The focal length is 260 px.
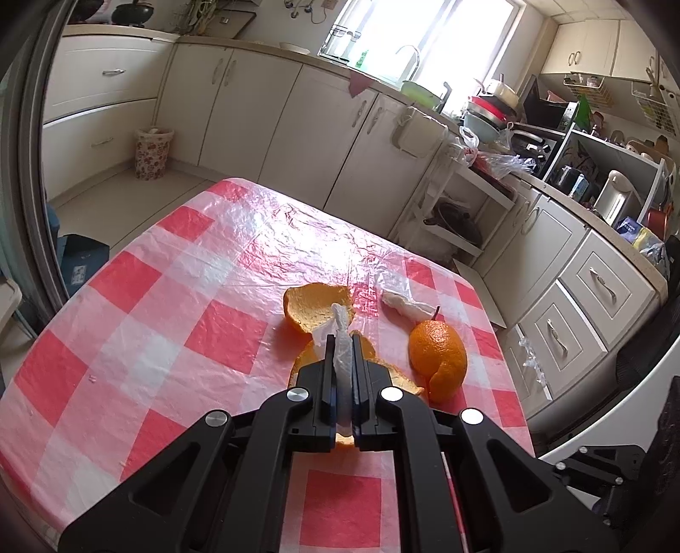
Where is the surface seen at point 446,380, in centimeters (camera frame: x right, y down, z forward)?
(10.0, 9.7, 21.6)

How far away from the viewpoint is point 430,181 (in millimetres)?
1084

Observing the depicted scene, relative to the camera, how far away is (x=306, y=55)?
0.86 metres

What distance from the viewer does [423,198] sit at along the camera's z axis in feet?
3.69

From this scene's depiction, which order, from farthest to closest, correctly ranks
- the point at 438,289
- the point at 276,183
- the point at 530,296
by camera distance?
the point at 276,183, the point at 530,296, the point at 438,289

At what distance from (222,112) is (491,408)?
1.45 meters

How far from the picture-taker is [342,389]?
8.6cm

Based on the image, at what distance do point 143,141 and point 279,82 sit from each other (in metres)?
0.72

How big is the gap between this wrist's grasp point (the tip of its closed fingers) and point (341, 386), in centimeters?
4.4

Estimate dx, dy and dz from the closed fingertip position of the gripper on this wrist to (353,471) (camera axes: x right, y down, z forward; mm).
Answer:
(10, 99, 12)

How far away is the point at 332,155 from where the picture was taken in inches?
44.89

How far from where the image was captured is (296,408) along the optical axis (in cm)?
7.1

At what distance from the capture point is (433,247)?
1162 millimetres

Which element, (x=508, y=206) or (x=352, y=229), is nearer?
(x=352, y=229)

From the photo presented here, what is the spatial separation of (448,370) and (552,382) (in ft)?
2.18

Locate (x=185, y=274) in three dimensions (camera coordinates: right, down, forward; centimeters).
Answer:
(-14.2, -0.2, 21.1)

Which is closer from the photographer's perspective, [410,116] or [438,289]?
[438,289]

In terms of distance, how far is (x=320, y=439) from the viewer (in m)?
0.06

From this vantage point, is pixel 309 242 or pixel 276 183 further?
pixel 276 183

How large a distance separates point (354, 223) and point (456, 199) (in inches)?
21.47

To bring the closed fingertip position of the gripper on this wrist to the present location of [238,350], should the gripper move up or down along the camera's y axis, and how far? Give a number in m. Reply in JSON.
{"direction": "down", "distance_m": 0.021}

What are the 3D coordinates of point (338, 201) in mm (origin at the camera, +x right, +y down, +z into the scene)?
(-6, -374, 1271)

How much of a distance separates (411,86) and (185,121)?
1.16m

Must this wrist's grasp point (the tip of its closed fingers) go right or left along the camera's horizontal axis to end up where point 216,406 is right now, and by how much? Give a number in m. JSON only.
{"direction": "left", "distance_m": 0.080}

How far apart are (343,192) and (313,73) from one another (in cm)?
61.0

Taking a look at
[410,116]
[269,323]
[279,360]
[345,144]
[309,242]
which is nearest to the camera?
[279,360]

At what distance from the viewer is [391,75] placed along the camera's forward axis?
4.318ft
